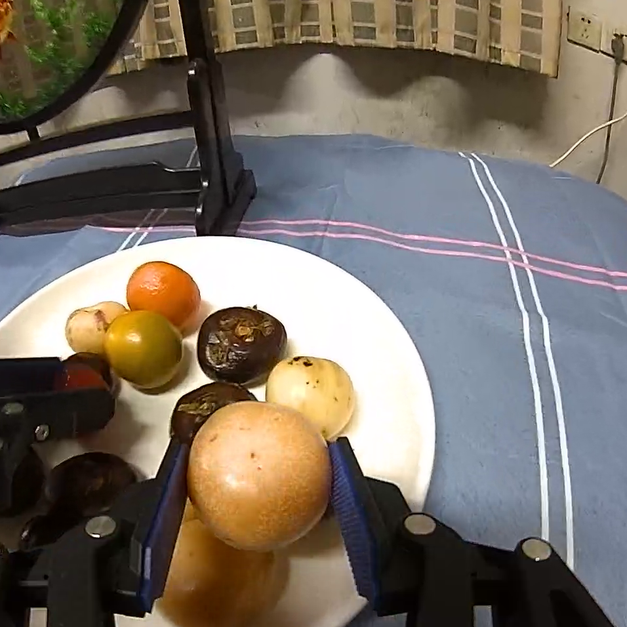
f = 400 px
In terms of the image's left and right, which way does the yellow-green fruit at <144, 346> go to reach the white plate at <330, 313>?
right

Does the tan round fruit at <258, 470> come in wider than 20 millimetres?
Yes.

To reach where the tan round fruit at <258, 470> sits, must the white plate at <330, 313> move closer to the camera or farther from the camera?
closer

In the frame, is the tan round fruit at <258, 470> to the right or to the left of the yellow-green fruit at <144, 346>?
right

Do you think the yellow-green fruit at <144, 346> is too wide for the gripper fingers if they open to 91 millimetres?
No.

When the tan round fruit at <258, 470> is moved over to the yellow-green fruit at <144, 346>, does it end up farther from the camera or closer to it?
farther

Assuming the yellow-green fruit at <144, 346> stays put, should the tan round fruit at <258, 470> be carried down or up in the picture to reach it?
up

